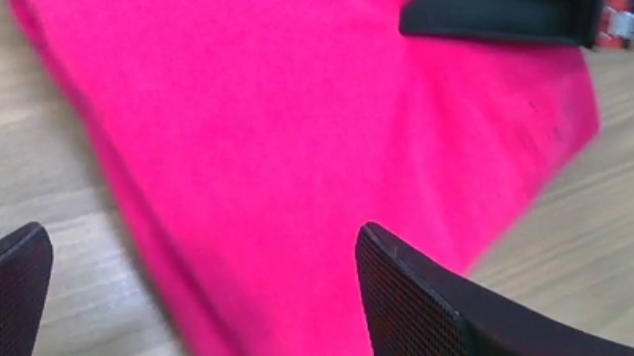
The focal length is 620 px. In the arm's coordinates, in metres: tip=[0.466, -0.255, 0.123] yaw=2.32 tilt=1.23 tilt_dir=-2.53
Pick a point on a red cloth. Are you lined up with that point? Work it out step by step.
Red cloth: at (213, 21)
Where the gripper would land, going straight down: (117, 288)
Gap right in the image ~ 0.029 m
Gap up in the image ~ 0.108 m
Image right, in the arm's axes = (cos(yaw), sin(yaw)) = (cos(2.32), sin(2.32)) = (-0.681, 0.732)
Image up, in the arm's axes = (-sin(yaw), cos(yaw)) = (-0.732, -0.681)
Move = gap right * image right + gap up * image up = 0.029 * (-0.681, 0.732) + 0.108 * (-0.732, -0.681) = (-0.099, -0.052) m
New position = tip + move = (0.466, -0.255) + (-0.099, -0.052) = (0.367, -0.307) m
Distance to move = sqrt((-0.099)**2 + (-0.052)**2) = 0.112 m
Lined up (within 0.02 m)? 0.112 >= 0.02, so no
